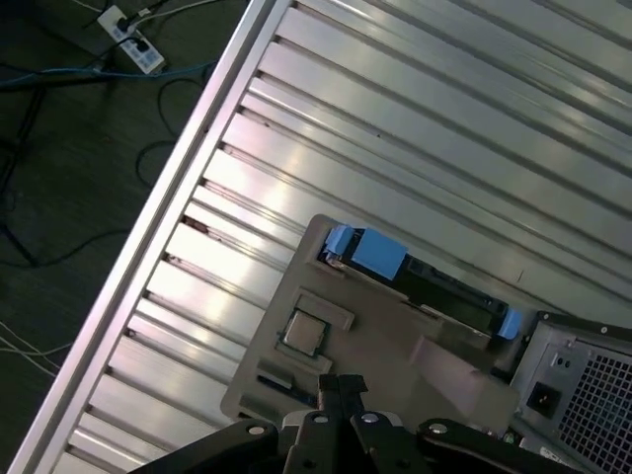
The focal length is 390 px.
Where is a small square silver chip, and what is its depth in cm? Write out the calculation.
Position in the image: (304, 333)
Edges: (296, 350), (313, 316)
Size in pixels = sqrt((313 - 296)^2 + (350 - 316)^2) = 38 px
True size: about 3.4 cm
Distance = focal length * true size / size in pixels = 390 * 3.4 / 38 = 34.9 cm
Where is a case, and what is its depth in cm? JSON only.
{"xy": [583, 386], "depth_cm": 30.7}
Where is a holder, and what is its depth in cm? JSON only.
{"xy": [375, 337], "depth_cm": 36.8}
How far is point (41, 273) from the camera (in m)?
1.18
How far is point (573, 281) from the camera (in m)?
0.39
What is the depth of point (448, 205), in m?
0.38
